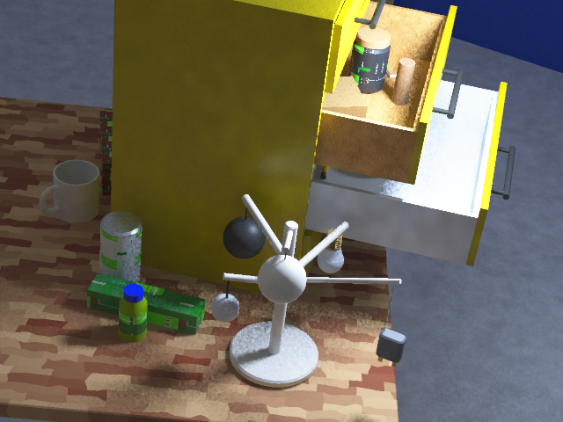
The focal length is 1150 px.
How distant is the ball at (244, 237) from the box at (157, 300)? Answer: 0.18 m
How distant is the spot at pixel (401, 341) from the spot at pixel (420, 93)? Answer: 0.51 m
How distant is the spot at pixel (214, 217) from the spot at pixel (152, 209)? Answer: 0.10 m
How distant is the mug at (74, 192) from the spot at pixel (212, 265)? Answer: 0.28 m
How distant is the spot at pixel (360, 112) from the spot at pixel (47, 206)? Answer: 0.60 m
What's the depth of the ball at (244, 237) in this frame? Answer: 1.75 m
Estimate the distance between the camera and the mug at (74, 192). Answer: 1.97 m
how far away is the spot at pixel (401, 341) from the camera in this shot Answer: 1.65 m
